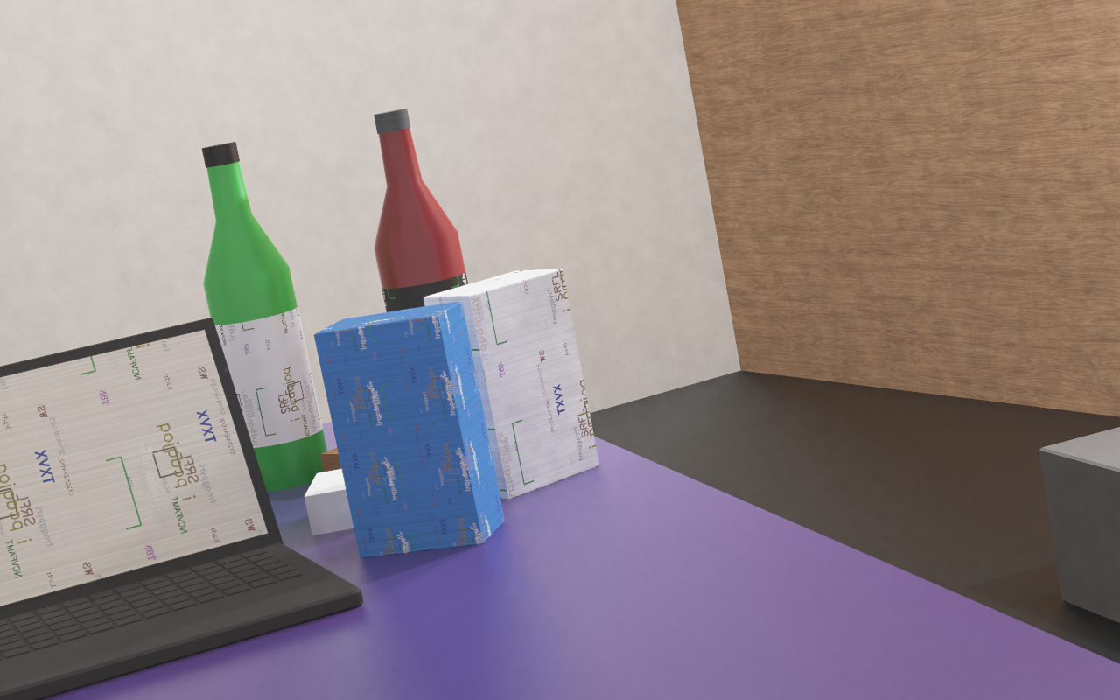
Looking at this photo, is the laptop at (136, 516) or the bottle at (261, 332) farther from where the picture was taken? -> The bottle.
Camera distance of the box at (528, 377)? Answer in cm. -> 164 cm.
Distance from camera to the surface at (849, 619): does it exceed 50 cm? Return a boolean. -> True
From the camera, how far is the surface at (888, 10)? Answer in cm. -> 505 cm.
